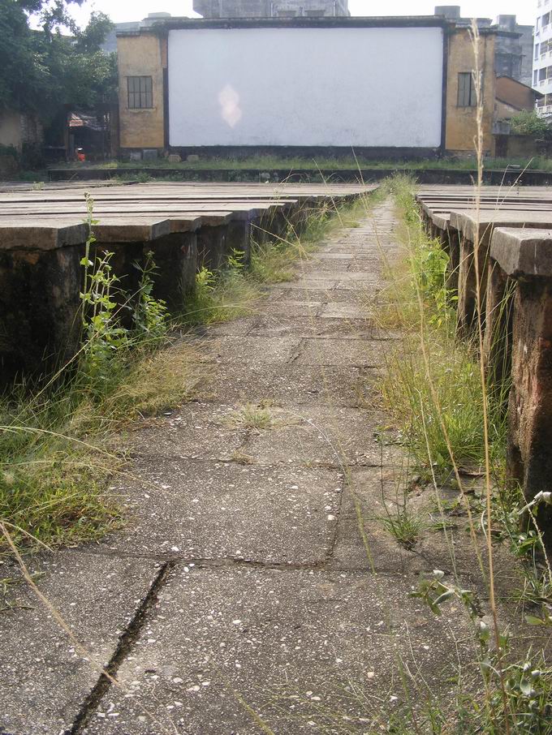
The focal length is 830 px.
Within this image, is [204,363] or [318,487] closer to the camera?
[318,487]

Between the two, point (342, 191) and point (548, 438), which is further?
point (342, 191)

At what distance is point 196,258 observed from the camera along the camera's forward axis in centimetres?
398

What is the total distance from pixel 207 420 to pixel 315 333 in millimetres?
1254

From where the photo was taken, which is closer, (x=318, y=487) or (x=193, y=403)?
(x=318, y=487)

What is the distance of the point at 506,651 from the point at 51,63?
84.9 feet

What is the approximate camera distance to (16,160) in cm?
2378

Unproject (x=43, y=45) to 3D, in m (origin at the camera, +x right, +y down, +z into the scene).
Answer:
(-6.84, -9.47, 24.41)

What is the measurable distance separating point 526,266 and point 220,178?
19747 millimetres

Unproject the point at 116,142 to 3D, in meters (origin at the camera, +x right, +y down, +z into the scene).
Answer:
(-5.17, -7.30, 26.88)

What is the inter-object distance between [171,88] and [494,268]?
25.2m

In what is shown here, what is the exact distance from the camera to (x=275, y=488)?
1.90 metres

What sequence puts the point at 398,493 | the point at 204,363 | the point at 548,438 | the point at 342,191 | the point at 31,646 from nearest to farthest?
the point at 31,646 < the point at 548,438 < the point at 398,493 < the point at 204,363 < the point at 342,191

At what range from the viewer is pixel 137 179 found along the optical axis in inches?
727

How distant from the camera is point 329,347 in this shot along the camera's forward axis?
3289 millimetres

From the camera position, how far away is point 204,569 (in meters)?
1.53

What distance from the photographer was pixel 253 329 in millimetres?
3625

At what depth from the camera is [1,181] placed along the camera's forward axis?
65.4 ft

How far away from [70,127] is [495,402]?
2793cm

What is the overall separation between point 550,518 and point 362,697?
0.54 metres

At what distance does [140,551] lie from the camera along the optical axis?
5.24ft

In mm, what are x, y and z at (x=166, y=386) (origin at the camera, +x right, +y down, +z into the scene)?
(-333, 58, 2531)

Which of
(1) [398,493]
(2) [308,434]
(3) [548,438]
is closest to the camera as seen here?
(3) [548,438]
